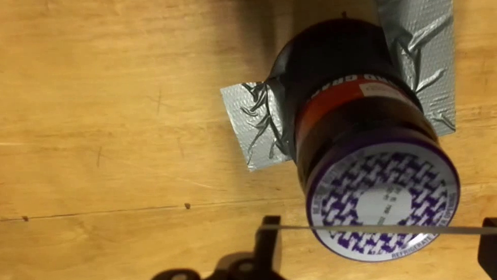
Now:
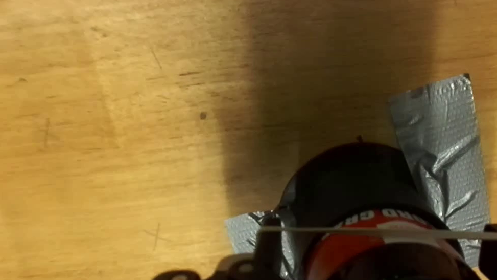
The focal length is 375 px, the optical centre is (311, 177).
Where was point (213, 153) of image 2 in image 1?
[208, 23]
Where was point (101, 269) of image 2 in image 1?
[111, 131]
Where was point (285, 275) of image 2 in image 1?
[274, 141]
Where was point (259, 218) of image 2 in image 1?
[251, 88]
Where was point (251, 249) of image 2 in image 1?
[245, 117]
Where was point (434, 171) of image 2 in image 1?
[409, 49]
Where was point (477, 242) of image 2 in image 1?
[440, 116]
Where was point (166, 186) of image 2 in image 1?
[165, 54]
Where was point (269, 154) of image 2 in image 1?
[261, 27]
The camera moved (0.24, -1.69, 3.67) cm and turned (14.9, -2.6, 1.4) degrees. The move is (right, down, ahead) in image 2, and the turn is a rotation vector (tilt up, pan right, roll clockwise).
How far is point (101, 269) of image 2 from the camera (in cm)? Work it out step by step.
In image 1: (111, 131)
Lens distortion: small
With the camera's turn undone = (111, 131) rotated by (-14.9, 2.6, -1.4) degrees = (132, 234)
Parallax in y = 234 - 269 = -35 px
Pixels from centre = 234 - 177 = 57 px
Depth = (focal length * move down - pixels from centre * move ahead) / parallax = (375 * (-1.69) - 57 * 3.67) / (-35) = (-633.75 - 209.19) / (-35) = -842.94 / (-35) = 24.1 cm
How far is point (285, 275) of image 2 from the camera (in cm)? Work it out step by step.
In image 1: (274, 141)
Lens distortion: small
With the camera's turn undone = (274, 141) rotated by (-14.9, 2.6, -1.4) degrees = (291, 240)
Parallax in y = 240 - 275 = -35 px
Pixels from centre = 240 - 177 = 63 px
Depth = (focal length * move down - pixels from centre * move ahead) / parallax = (375 * (-1.69) - 63 * 3.67) / (-35) = (-633.75 - 231.21) / (-35) = -864.96 / (-35) = 24.7 cm
